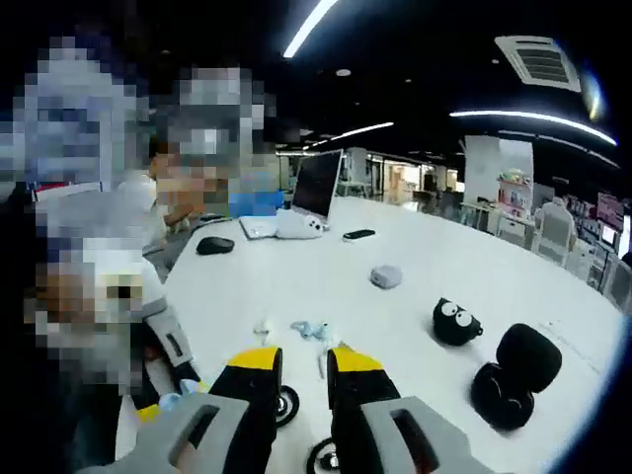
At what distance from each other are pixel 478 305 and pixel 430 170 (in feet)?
18.294

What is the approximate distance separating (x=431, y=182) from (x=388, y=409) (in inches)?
226.98

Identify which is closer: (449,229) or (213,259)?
(213,259)

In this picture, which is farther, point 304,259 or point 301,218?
point 301,218

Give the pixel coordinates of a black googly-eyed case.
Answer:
(454,322)

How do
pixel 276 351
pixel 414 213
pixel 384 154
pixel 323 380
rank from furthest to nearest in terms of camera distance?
pixel 384 154 > pixel 414 213 > pixel 323 380 > pixel 276 351

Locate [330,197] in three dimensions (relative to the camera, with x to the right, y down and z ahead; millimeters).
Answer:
(66, -159, 627)

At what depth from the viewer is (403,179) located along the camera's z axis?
484.0cm

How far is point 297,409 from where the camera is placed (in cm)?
13.3

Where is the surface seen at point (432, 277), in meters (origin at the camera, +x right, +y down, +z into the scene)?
(0.240, 0.055, 0.354)

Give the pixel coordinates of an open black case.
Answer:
(513, 375)

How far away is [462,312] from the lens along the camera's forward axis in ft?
0.635

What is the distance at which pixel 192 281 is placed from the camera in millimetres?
338

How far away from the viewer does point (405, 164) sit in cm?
470.9

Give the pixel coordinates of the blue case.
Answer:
[168,402]

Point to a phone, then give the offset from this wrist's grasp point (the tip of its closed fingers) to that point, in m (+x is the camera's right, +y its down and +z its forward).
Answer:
(358, 234), offset (0.131, -0.098, 0.451)

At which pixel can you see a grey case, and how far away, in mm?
(386, 276), 327 mm

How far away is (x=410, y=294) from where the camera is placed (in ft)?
0.999

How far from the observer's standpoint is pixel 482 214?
2.845 meters

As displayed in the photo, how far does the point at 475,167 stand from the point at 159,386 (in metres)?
4.951

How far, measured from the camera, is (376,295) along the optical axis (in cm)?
30.8

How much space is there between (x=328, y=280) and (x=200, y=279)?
23.4 centimetres

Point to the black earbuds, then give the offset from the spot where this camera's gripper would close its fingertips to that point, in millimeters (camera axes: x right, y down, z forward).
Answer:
[287,403], offset (-29, 72, 11)
